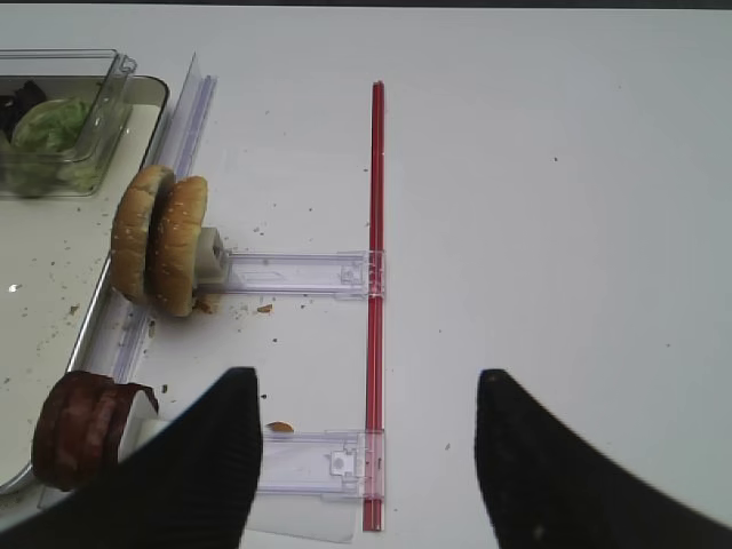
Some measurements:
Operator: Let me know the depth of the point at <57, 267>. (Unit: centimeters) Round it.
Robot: About 41 centimeters
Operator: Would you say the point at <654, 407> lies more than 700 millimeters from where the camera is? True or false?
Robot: False
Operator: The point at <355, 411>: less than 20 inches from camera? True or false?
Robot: True
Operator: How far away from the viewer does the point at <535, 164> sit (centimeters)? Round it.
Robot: About 48 centimeters
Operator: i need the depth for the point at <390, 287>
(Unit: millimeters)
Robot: About 402 millimeters
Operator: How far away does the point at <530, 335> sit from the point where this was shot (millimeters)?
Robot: About 380 millimeters
